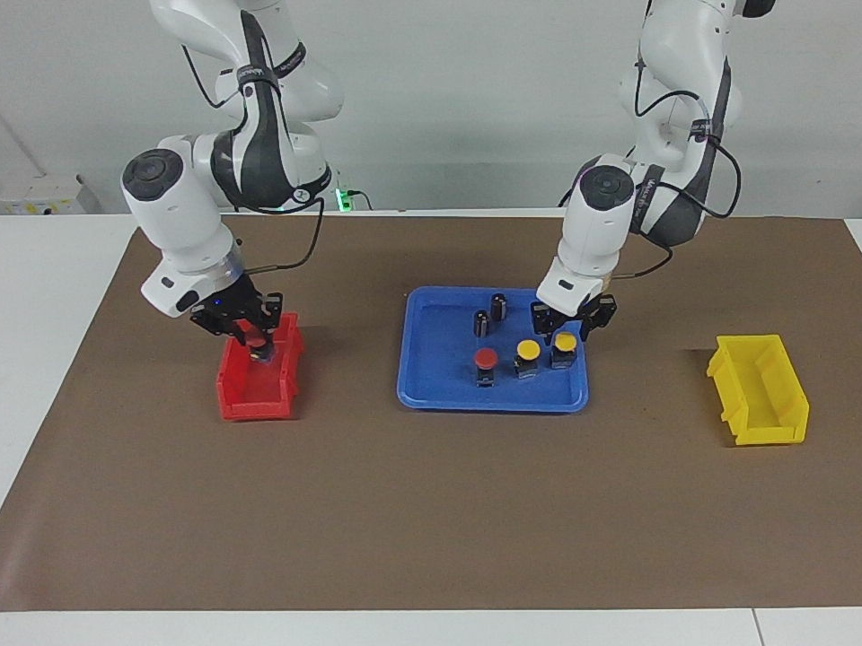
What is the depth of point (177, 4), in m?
0.684
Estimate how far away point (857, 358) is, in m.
1.044
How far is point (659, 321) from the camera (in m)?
1.079
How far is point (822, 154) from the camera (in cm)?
191.4
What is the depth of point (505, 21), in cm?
151.4
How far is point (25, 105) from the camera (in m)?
1.655
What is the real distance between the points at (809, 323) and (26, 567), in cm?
138.6
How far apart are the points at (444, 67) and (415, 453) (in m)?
1.191
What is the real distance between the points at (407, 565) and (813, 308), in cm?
92.0
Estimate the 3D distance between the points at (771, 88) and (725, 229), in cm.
79.7
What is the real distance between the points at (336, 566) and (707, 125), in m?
0.817
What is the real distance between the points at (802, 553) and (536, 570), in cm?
40.4
